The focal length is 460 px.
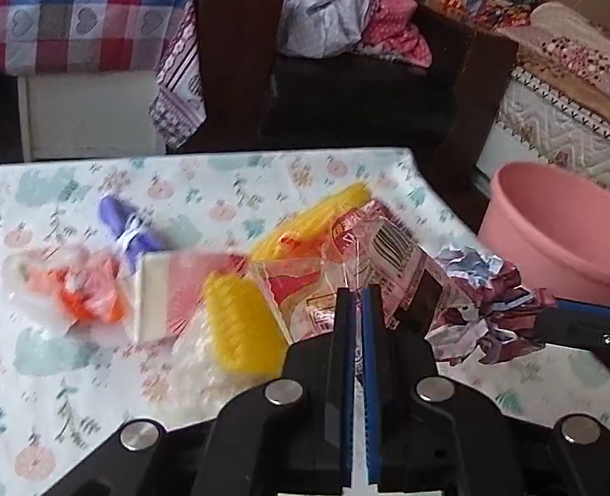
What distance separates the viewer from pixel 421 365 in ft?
0.320

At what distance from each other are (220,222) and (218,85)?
27.68 inches

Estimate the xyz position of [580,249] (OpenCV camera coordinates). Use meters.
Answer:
(0.359, 0.012, 0.535)

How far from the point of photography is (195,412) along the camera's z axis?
0.248 meters

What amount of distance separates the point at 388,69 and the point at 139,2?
0.701 m

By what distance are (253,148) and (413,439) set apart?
3.581 feet

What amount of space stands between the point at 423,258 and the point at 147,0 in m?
0.944

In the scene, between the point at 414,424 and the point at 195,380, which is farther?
the point at 195,380

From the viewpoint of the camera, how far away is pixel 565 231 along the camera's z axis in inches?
21.34

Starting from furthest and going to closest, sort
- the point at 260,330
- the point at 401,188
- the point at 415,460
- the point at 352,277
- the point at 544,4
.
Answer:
1. the point at 544,4
2. the point at 401,188
3. the point at 260,330
4. the point at 352,277
5. the point at 415,460

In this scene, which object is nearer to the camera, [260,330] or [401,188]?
[260,330]

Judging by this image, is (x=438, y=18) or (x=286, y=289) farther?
(x=438, y=18)

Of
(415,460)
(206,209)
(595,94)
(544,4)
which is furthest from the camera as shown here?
(544,4)

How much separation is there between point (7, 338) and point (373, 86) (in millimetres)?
1071

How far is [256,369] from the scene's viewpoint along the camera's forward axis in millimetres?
212

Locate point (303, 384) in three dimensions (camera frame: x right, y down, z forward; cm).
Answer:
(-0.1, 2.8, 9.3)

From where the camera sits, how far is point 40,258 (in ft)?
0.824

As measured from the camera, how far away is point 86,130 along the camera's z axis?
1.028 meters

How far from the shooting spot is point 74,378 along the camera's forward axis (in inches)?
9.56

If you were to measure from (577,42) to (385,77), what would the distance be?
0.737m

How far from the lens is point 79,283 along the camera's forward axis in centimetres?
26.1

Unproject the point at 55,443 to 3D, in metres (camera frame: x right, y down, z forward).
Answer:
(-0.135, 0.108, 0.208)

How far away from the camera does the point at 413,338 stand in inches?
4.23
